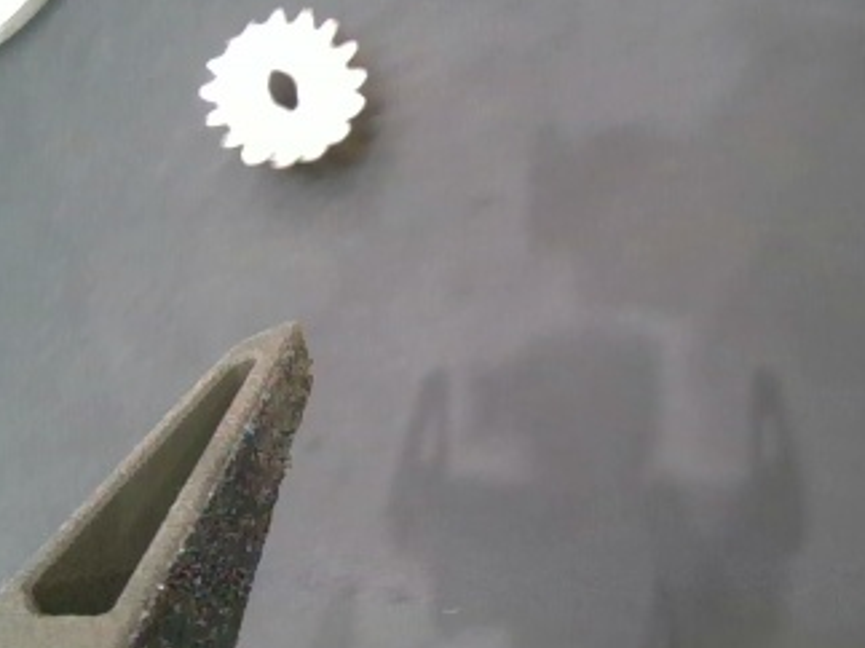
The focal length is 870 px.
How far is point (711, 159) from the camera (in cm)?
27.1
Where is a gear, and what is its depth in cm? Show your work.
Pixel: (279, 92)
Edges: (224, 144), (338, 46)
Size in pixels = sqrt((338 - 224)^2 + (144 - 46)^2) = 150 px
Actual size: about 4.3 cm
Distance = focal length * actual size / size in pixels = 870 * 4.3 / 150 = 24.9 cm
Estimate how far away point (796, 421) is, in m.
0.277
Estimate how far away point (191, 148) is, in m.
0.276
